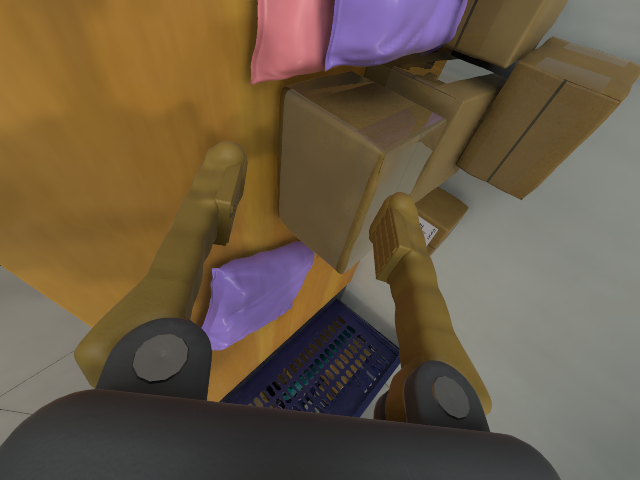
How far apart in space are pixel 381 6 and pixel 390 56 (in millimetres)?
38

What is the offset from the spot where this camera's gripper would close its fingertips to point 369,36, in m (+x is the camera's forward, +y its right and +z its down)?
(0.028, 0.032, -0.100)

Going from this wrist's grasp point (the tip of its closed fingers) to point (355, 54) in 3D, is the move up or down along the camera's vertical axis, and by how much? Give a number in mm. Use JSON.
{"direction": "up", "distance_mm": 97}

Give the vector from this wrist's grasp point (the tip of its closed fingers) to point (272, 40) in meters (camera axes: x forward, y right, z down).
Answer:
(0.033, -0.026, -0.101)

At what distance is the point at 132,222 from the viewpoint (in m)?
0.19

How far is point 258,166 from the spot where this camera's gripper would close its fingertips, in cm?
13.4

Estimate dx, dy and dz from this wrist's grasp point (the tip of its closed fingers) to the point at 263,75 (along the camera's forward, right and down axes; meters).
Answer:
(0.048, -0.035, -0.088)

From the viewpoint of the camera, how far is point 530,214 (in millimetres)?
426

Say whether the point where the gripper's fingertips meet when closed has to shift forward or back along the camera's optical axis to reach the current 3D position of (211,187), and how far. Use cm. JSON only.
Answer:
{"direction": "back", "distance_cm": 3.7}

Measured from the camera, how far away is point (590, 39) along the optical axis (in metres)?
0.30

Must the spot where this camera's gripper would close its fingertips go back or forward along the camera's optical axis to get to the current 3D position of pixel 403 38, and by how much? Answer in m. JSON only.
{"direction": "forward", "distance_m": 0.036}

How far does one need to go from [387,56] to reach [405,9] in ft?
0.08

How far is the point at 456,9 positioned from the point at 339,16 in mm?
103

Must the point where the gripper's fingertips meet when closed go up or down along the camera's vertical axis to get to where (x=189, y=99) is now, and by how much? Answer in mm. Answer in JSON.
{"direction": "up", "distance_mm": 65}

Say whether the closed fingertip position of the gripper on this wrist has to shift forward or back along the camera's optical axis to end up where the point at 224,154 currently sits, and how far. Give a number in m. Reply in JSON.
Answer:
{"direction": "back", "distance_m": 0.024}

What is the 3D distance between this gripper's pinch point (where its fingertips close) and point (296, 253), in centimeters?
24.3

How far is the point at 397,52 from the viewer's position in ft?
0.60

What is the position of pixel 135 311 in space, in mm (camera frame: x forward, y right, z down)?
(59, -40, 15)

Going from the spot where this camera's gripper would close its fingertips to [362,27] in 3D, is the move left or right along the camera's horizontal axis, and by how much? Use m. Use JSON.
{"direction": "right", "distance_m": 0.028}

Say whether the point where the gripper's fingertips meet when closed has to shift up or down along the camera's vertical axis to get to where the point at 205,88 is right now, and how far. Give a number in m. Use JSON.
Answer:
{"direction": "up", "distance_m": 0.073}
